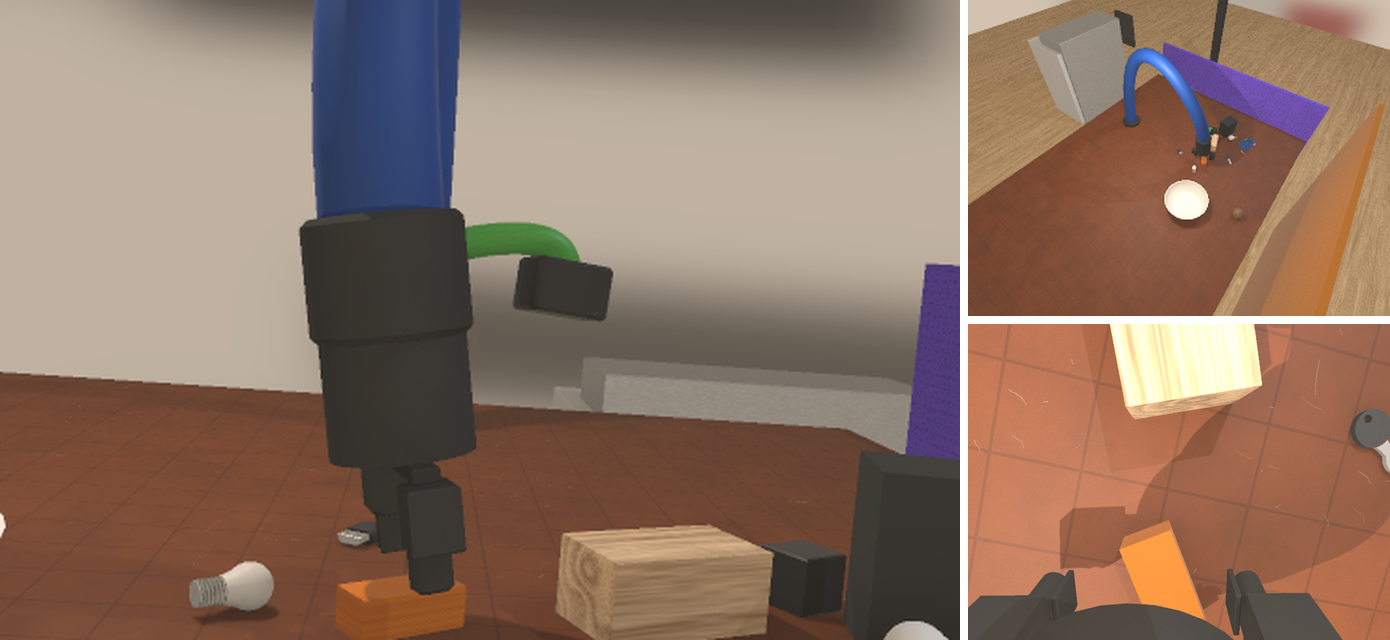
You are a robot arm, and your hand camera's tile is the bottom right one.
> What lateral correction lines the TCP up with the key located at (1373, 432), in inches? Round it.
right 4 in
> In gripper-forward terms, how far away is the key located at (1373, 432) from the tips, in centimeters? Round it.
4 cm
